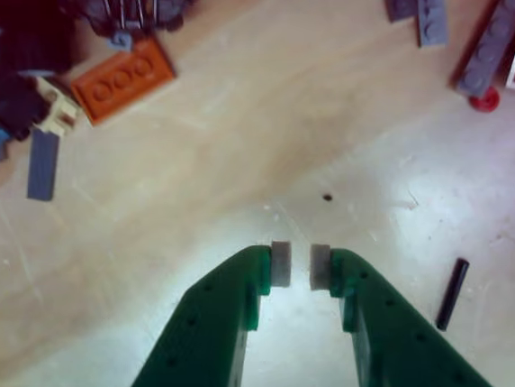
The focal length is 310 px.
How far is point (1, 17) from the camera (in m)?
0.161
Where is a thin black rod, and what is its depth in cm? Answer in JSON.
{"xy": [452, 293], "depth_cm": 18.2}
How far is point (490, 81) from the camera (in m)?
0.173
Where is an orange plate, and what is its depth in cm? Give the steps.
Position in the image: (124, 79)
Endpoints: (81, 104), (165, 53)
Apparent size = sqrt((165 - 81)**2 + (104 - 53)**2) = 98 px
Real size ~ 5.9 cm
Distance from the camera = focal length * real size / apparent size = 310 * 5.9 / 98 = 18.7 cm
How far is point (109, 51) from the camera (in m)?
0.186
